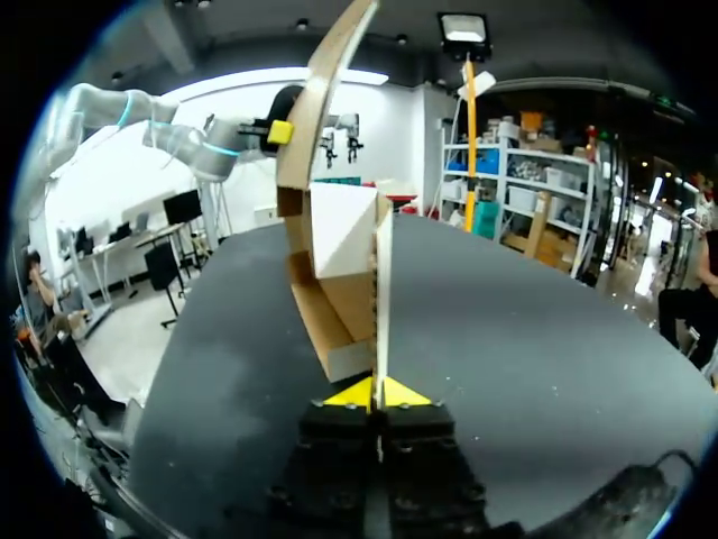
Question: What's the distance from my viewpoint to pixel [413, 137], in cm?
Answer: Approx. 313.1 cm.

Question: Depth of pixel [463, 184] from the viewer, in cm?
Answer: Approx. 288.1 cm.

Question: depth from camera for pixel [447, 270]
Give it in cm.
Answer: Approx. 38.4 cm.

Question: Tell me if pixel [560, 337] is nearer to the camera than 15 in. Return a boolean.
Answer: True

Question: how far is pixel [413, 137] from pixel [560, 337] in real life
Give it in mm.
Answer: Approx. 3831 mm.

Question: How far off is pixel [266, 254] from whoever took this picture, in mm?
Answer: Approx. 456 mm.

